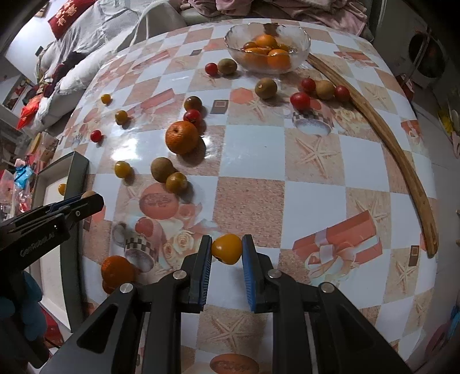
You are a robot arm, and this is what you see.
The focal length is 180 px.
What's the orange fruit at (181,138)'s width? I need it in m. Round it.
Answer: Somewhere near 0.04 m.
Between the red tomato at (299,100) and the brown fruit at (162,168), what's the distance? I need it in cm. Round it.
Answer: That's roughly 17 cm.
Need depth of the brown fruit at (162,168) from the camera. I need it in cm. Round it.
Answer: It's roughly 17 cm from the lens.
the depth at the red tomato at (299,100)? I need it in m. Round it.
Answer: The red tomato at (299,100) sits about 0.17 m away.
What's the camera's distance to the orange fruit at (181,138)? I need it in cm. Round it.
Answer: That's 17 cm.
